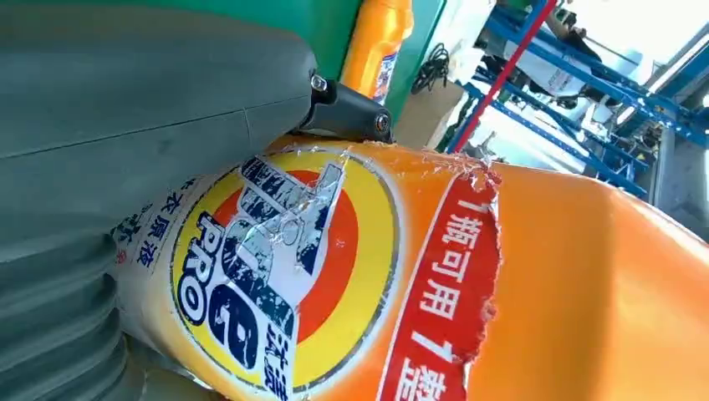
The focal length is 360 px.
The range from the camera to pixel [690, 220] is 315.7 centimeters.
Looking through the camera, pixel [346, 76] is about 52.3 centimeters away.
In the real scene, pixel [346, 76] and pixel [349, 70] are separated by 1.1 centimeters, point to point.
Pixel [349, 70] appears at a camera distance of 51.5 centimeters.
